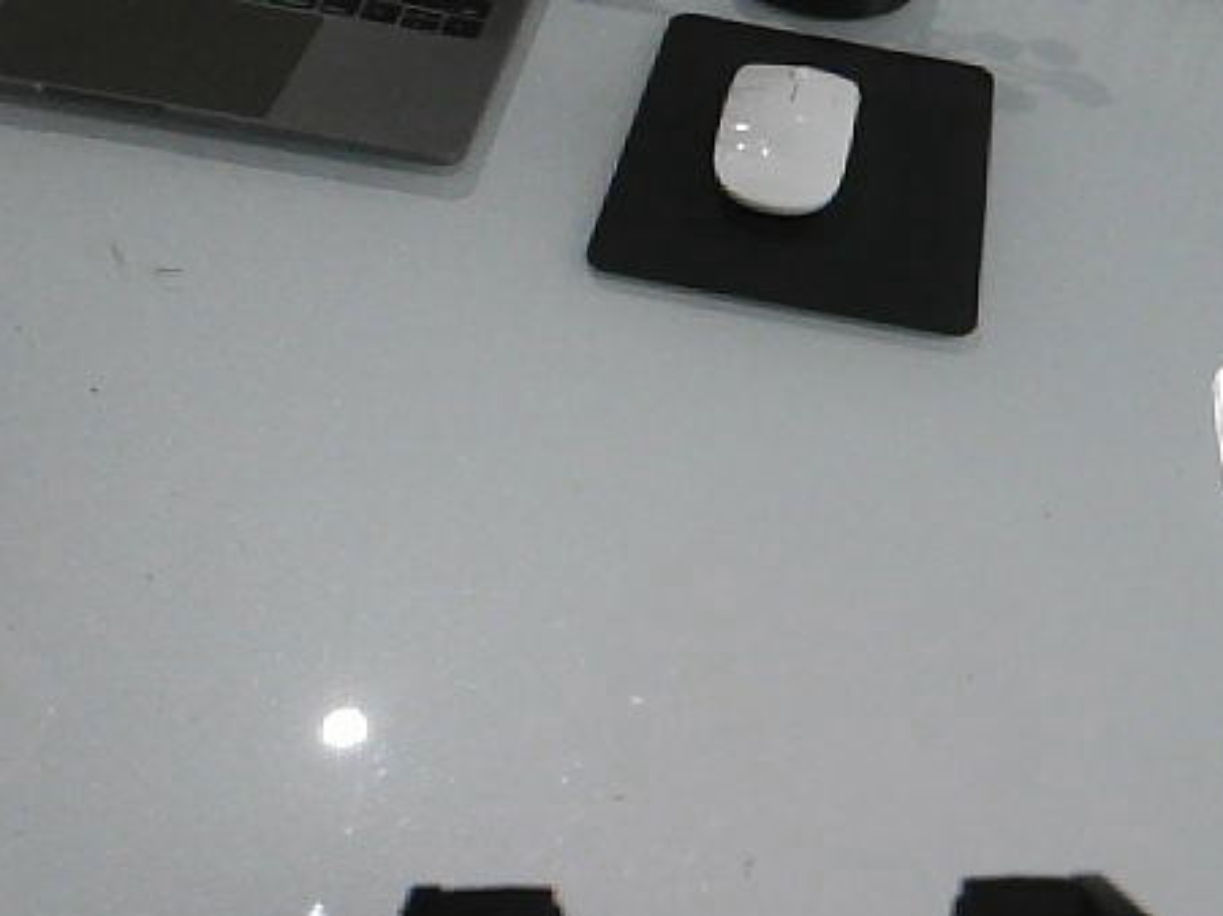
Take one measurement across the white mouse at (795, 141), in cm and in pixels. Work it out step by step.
Real size ≈ 5.6 cm
Opposite edges: (721, 125), (846, 152)
Size in pixels = √((846 − 721)² + (152 − 125)²) = 128 px
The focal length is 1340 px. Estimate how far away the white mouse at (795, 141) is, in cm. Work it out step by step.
Distance from the camera = focal length × real size ÷ size in pixels = 1340 × 5.6 ÷ 128 = 58.6 cm
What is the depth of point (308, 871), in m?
0.381
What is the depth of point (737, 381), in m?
0.521
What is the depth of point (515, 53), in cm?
63.9
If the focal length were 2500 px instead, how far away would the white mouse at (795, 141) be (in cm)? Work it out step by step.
Distance from the camera = focal length × real size ÷ size in pixels = 2500 × 5.6 ÷ 128 = 109.4 cm
